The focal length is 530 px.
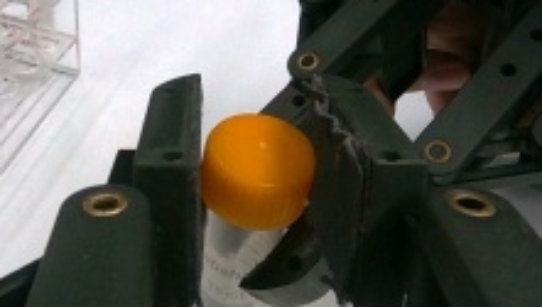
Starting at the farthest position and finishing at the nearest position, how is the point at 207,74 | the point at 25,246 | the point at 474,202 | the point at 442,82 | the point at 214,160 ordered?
the point at 207,74 → the point at 25,246 → the point at 442,82 → the point at 214,160 → the point at 474,202

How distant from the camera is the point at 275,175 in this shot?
0.313 ft

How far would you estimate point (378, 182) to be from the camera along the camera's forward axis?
69 millimetres

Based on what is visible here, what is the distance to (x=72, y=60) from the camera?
1.158 ft

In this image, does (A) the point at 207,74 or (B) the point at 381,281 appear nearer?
(B) the point at 381,281

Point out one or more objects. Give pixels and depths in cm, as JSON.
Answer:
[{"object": "orange screw cap", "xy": [256, 175], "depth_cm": 9.6}]

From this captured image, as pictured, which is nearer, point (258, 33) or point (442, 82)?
point (442, 82)

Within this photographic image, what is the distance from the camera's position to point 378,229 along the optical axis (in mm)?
73

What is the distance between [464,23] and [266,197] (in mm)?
103

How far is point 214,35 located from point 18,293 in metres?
0.353

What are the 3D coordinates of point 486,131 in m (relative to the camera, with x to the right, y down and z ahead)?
(0.042, -0.005, 0.110)

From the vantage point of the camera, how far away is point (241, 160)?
0.321 ft

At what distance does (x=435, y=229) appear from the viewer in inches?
2.54

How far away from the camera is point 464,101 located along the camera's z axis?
113mm

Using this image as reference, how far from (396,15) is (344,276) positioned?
8.1 cm

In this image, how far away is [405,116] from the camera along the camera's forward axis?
36.8cm

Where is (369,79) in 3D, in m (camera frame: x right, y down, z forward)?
(0.026, -0.020, 0.147)

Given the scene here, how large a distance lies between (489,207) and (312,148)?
3.8cm
